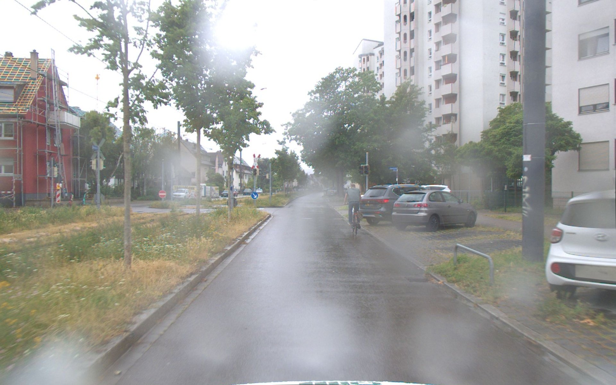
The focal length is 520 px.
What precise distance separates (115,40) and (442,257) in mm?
8031

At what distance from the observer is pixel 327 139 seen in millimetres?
58204

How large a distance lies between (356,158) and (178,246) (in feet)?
156

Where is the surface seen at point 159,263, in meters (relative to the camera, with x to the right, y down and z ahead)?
(-2.41, 1.11, 8.13)

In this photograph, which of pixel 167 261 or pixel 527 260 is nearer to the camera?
pixel 167 261

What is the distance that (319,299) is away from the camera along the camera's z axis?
24.0 ft

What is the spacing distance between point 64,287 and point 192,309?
1.62m

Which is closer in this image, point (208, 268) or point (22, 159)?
point (208, 268)

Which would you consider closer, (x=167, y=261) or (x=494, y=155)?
(x=167, y=261)

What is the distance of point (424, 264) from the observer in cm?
1086

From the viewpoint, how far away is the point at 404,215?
1873 centimetres

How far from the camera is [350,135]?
192ft

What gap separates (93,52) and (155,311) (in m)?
3.95

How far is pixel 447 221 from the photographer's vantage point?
1911 cm

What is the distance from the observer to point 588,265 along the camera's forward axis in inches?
269

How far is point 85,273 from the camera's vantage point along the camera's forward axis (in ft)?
24.1

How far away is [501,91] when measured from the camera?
231 feet

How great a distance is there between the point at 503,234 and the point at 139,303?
12.8 meters

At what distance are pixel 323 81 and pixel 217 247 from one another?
50.8 meters

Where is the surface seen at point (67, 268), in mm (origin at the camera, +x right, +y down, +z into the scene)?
(-3858, 1180, 8138)

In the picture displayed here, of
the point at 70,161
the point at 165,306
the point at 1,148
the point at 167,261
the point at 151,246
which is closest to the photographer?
the point at 165,306

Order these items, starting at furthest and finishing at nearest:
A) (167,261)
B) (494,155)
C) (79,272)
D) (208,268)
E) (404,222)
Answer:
(494,155) → (404,222) → (208,268) → (167,261) → (79,272)

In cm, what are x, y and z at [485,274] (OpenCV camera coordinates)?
(295, 139, 889)
